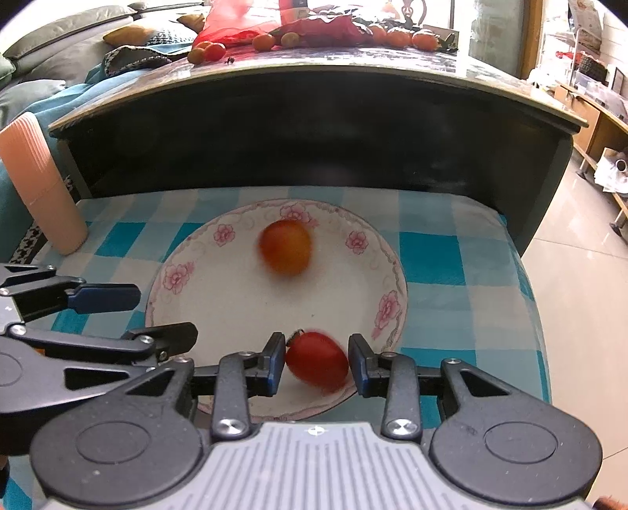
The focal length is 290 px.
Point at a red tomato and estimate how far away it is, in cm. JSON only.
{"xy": [317, 361], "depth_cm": 12.9}
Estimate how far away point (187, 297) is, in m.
0.214
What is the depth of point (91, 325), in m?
0.215
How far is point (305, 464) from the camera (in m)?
0.047
